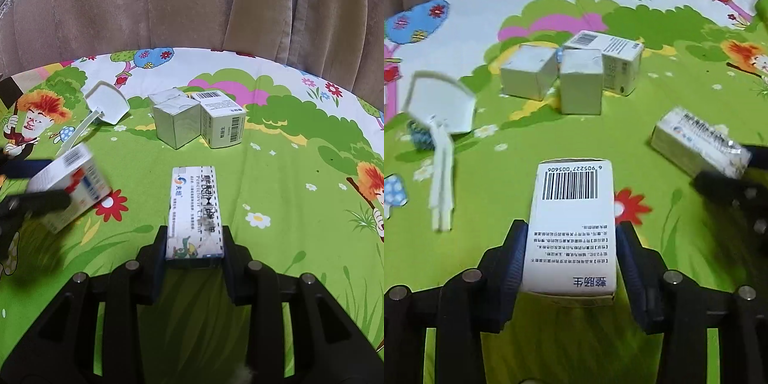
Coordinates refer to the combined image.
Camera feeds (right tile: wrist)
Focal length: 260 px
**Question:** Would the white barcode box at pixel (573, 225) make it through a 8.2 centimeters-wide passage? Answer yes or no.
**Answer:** yes

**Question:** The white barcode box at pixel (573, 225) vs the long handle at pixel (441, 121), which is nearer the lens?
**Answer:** white barcode box

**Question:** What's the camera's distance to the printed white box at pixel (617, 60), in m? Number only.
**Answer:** 0.210

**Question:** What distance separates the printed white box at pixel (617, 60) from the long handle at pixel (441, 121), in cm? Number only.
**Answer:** 15.5

